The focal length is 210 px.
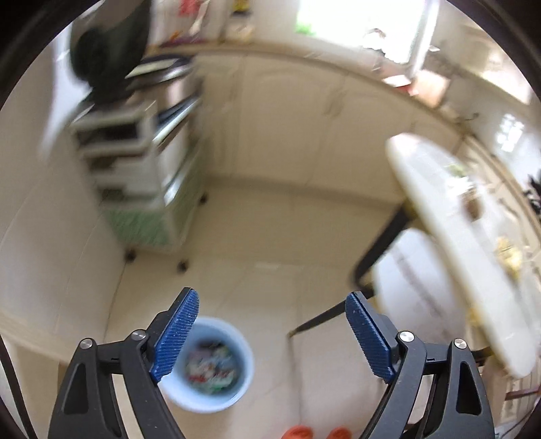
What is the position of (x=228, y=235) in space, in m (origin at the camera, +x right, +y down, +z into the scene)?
(-0.199, 0.010, 1.029)

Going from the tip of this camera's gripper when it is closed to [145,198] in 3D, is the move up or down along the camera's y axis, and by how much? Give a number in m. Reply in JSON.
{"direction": "up", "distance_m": 0.160}

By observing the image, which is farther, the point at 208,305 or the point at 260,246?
the point at 260,246

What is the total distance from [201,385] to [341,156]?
1.203 m

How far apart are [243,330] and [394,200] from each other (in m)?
1.210

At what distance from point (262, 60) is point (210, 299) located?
1.037m

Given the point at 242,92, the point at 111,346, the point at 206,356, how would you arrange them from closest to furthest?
the point at 111,346
the point at 206,356
the point at 242,92

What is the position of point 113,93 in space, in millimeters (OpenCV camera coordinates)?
(-423, -381, 362)

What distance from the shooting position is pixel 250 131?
3.147 ft

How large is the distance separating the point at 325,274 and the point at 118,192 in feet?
3.176

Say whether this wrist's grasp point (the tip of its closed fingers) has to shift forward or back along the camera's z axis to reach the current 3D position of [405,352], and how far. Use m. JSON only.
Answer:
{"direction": "back", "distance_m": 0.074}

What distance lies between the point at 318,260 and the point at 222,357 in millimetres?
638

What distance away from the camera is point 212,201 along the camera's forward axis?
114.6cm

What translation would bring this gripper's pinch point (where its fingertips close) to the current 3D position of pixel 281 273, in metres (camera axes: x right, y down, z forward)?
(0.058, 0.148, 0.822)

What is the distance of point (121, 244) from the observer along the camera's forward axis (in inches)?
31.22

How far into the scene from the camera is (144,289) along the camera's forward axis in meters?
0.785

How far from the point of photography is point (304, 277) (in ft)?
3.131

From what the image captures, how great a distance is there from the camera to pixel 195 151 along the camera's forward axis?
0.848 meters

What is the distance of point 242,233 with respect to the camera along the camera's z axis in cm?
105.0

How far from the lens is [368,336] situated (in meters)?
0.075

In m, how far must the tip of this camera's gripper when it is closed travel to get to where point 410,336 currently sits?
0.088

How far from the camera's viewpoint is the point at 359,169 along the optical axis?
3.559 ft

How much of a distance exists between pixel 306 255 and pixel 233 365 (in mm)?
622

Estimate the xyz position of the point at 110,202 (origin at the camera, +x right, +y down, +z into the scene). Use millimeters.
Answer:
(-593, -117, 628)

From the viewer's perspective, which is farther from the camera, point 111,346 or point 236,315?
point 236,315

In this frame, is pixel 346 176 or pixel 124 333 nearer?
pixel 124 333

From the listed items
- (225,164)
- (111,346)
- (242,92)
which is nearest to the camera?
(111,346)
